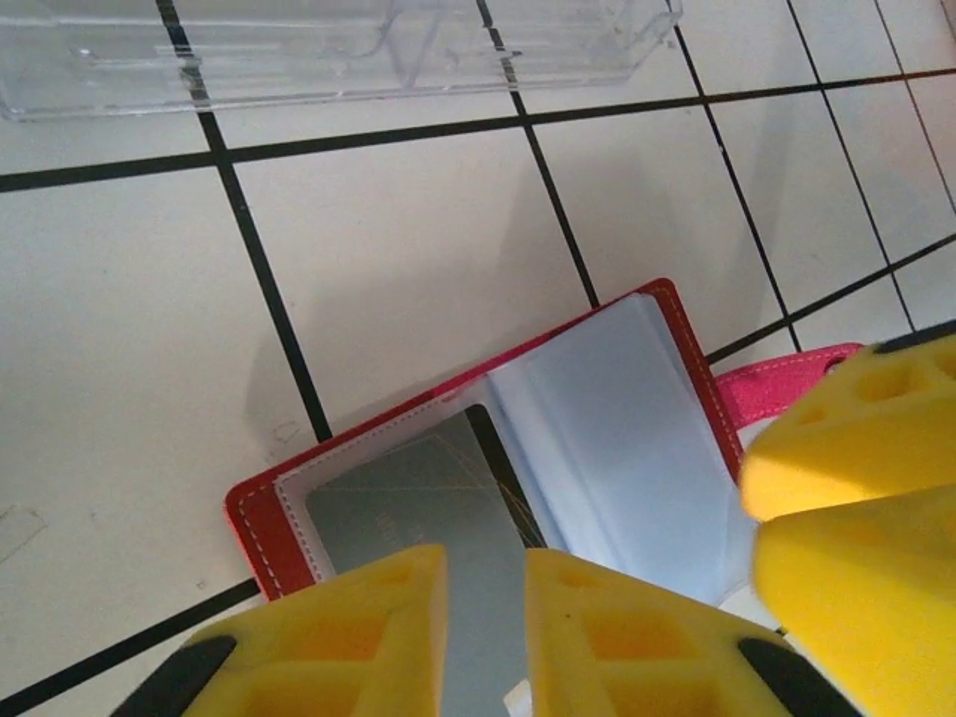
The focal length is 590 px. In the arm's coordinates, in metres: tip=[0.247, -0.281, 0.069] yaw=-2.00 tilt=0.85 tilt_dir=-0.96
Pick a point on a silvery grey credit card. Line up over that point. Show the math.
Silvery grey credit card: pixel (404, 501)
Going straight down, the gripper lands at: (365, 554)
Error right in the image ≈ 0.009 m
Error up in the image ≈ 0.013 m
Image right, in the arm's axes = (cos(yaw), sin(yaw)) = (cos(-2.00), sin(-2.00)) = (-0.416, -0.909)
Image up, in the arm's axes = (-sin(yaw), cos(yaw)) = (0.909, -0.416)
Move = error right × image right + error up × image up = 0.009 × (-0.416, -0.909) + 0.013 × (0.909, -0.416) = (0.008, -0.014) m
Goal = tip + move = (0.247, -0.281) + (0.008, -0.014) = (0.255, -0.295) m
Distance to move = √(0.008² + (-0.014)²) = 0.016 m
Lined up already (within 0.02 m)? 0.016 < 0.02, so yes
